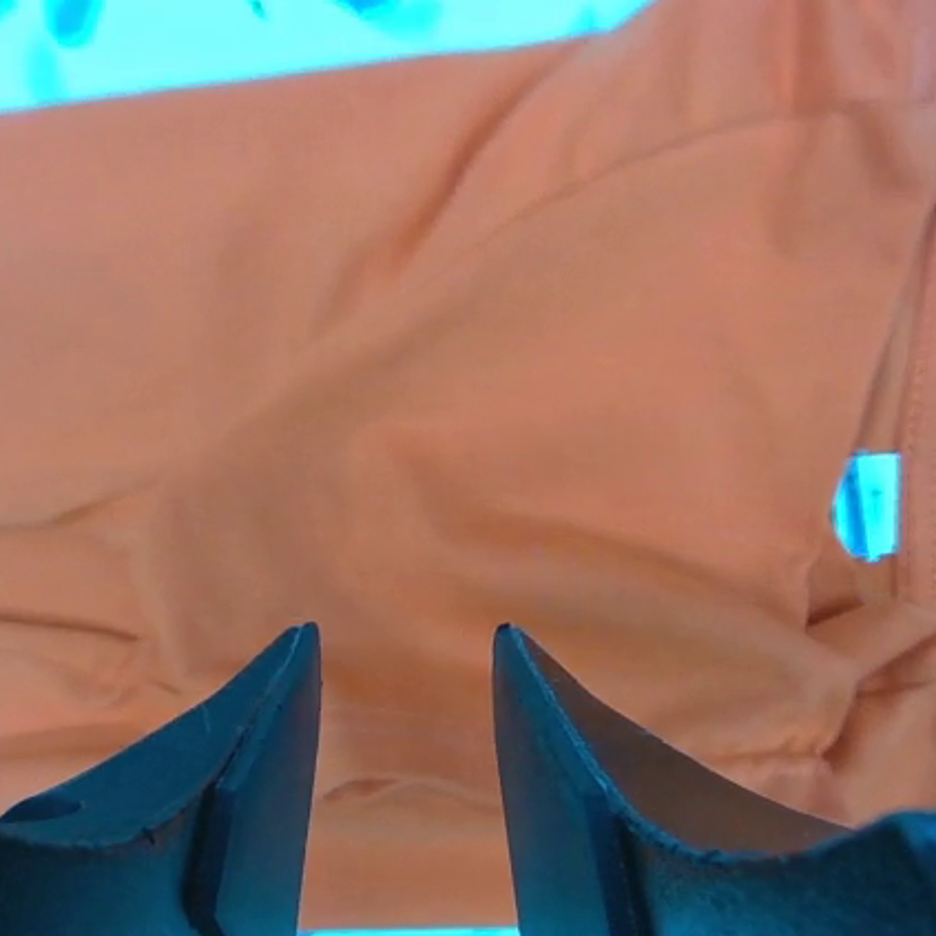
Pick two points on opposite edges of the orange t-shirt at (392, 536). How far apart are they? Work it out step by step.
Physical span ≈ 22.5 cm
Endpoints: (392, 65), (392, 923)
Span in pixels = 923 - 65 = 858 px
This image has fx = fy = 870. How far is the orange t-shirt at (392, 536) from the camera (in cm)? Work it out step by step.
Depth = focal length × physical span / span in pixels = 870 × 22.5 / 858 = 22.8 cm
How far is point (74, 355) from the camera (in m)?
0.225
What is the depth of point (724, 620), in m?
0.225
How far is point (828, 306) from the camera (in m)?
0.212
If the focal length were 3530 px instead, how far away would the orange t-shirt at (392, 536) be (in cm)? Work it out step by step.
Depth = focal length × physical span / span in pixels = 3530 × 22.5 / 858 = 92.6 cm
